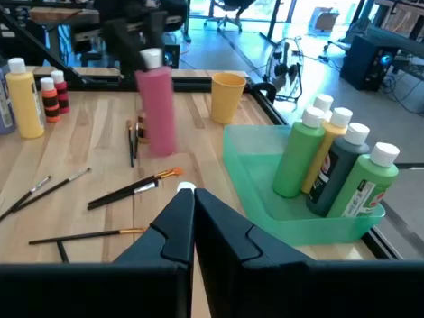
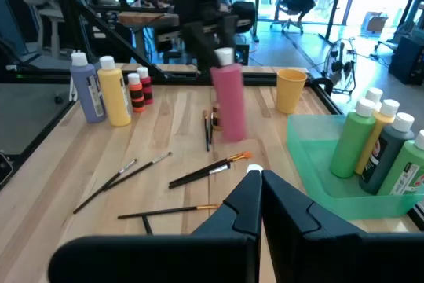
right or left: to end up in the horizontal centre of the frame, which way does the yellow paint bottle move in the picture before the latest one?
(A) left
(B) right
(B) right
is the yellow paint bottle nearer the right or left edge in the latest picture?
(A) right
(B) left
(B) left
